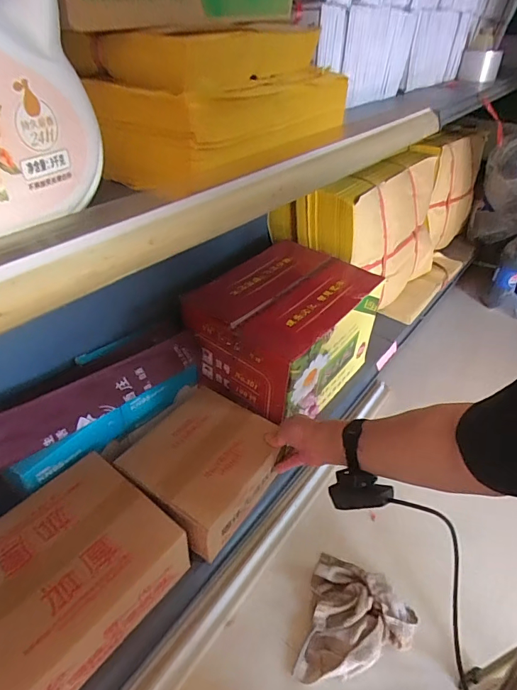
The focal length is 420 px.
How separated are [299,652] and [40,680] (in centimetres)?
36.1

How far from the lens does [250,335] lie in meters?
0.626

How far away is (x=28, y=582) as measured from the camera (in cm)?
46.6

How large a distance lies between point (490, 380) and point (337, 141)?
942mm

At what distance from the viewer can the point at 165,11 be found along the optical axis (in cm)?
33.6

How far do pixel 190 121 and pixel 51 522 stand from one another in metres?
0.485

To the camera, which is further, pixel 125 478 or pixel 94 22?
pixel 125 478

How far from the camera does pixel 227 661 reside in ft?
1.959

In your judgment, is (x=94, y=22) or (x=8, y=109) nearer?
(x=8, y=109)

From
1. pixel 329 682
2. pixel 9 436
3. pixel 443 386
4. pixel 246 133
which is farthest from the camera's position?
pixel 443 386

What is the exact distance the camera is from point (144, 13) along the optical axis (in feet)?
1.069

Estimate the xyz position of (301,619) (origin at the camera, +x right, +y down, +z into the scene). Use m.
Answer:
(0.067, 0.425, 0.653)

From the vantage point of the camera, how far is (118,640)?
0.486 meters

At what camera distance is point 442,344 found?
1.193m

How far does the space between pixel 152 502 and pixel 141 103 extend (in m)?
0.453

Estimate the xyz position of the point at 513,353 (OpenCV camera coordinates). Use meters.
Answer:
(0.686, 0.024, 1.134)

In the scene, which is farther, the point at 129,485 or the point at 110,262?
the point at 129,485

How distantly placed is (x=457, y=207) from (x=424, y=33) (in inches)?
19.15

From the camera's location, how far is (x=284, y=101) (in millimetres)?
384

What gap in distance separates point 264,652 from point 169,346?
47.2 cm

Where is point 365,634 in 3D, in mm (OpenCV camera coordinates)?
(153, 415, 603)

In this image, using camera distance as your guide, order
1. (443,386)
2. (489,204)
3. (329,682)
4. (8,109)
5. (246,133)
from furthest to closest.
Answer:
1. (443,386)
2. (489,204)
3. (329,682)
4. (246,133)
5. (8,109)

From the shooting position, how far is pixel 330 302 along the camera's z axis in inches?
27.68
